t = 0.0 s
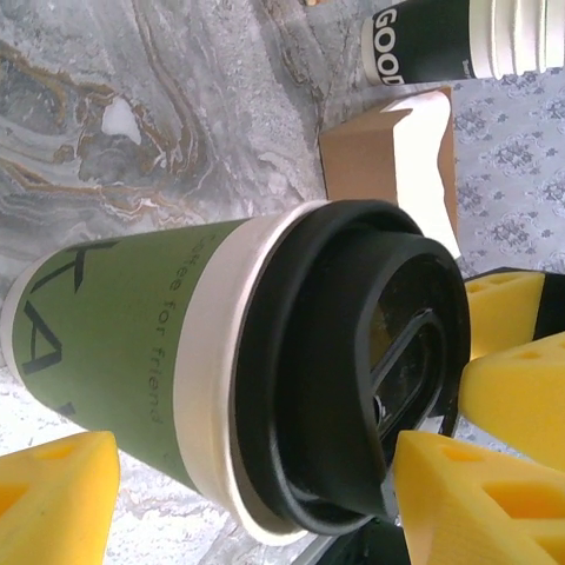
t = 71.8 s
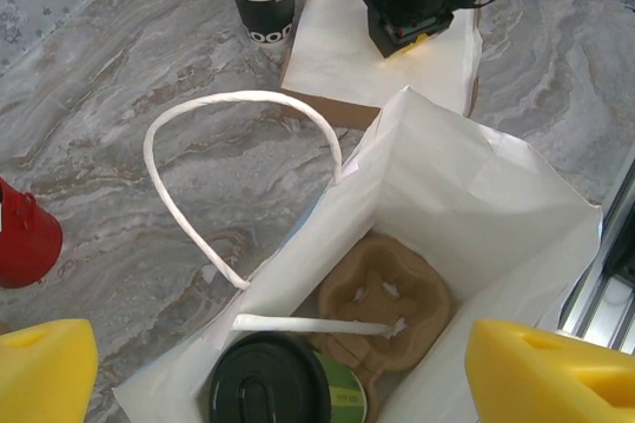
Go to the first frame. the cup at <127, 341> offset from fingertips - 30 millimeters to the left, then 13 millimeters up, then 22 millimeters forward
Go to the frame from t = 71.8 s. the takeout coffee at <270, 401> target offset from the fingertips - 5 millimeters to the left, then 180 millimeters down, then 127 millimeters forward
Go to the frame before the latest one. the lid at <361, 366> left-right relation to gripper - right
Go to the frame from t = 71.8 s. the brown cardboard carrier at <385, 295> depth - 456 millimeters
